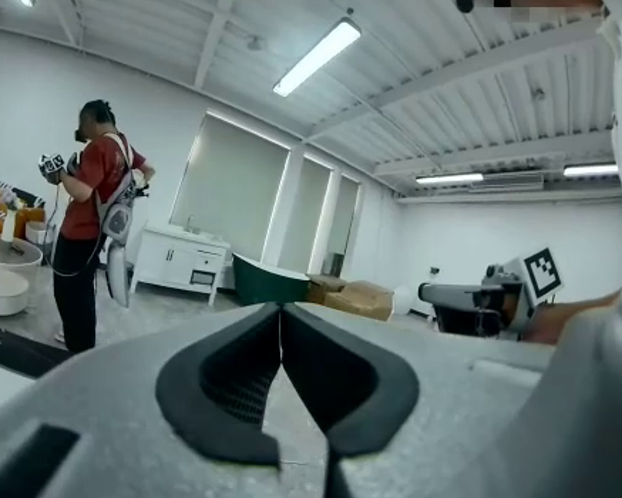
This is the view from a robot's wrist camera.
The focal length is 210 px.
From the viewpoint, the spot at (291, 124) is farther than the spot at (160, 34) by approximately 5.9 feet.
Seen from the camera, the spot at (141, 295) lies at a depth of 6.6 feet.
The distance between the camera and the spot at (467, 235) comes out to 14.2 feet.
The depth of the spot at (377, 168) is 14.3 feet.
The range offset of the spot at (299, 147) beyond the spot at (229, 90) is 4.0 feet.
